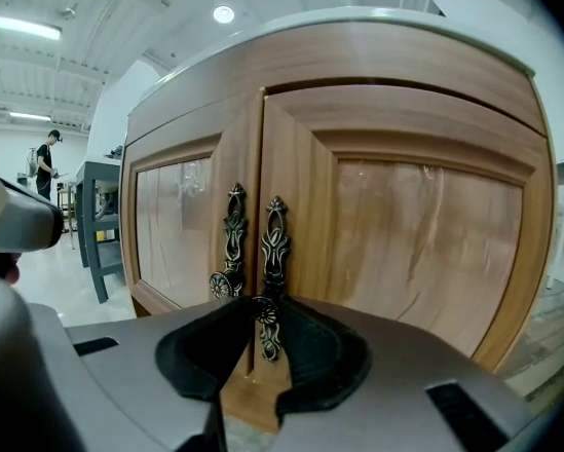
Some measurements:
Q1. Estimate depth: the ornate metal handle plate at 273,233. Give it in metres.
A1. About 0.112 m

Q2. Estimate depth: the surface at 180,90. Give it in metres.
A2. About 0.122 m

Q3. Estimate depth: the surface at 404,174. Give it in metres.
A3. About 0.088 m

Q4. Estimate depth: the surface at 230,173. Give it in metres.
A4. About 0.110 m

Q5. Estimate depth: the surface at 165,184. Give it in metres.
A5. About 0.149 m

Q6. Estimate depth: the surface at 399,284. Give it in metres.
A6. About 0.096 m

